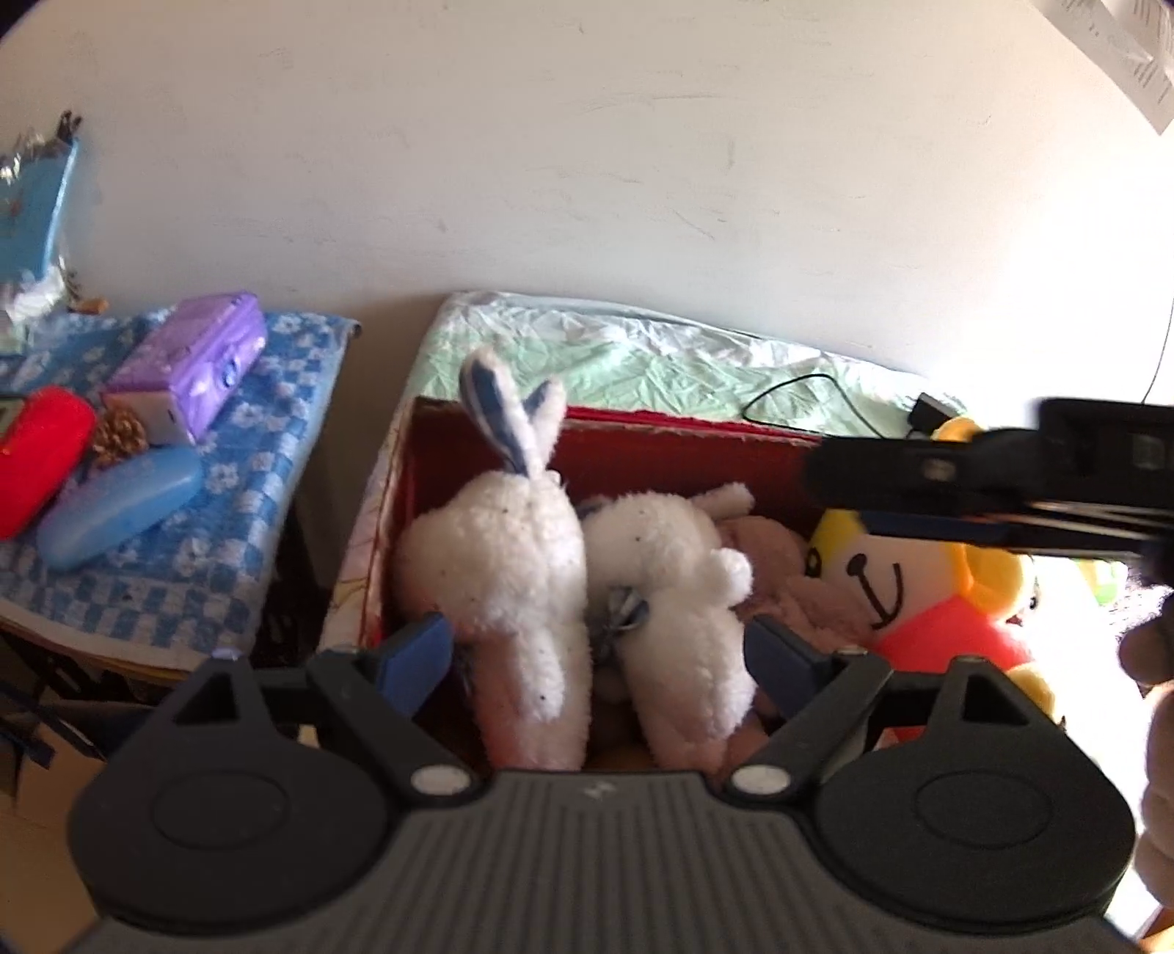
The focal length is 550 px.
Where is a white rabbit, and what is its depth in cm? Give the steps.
Location: (507, 544)
Opposite edges: (395, 564), (585, 557)
Span in the image = sqrt((585 - 395)^2 + (564 - 557)^2) = 190 px
Physical span ≈ 6.5 cm
Depth = focal length * physical span / span in the image = 550 * 6.5 / 190 = 18.8 cm
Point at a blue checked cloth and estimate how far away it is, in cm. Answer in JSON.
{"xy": [221, 514], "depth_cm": 30.6}
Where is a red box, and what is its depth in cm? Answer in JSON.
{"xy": [661, 441], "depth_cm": 24.8}
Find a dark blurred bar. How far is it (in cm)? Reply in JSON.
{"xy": [976, 478], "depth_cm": 8.1}
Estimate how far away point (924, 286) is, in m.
0.609
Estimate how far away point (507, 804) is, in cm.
5.5
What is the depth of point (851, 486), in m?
0.106
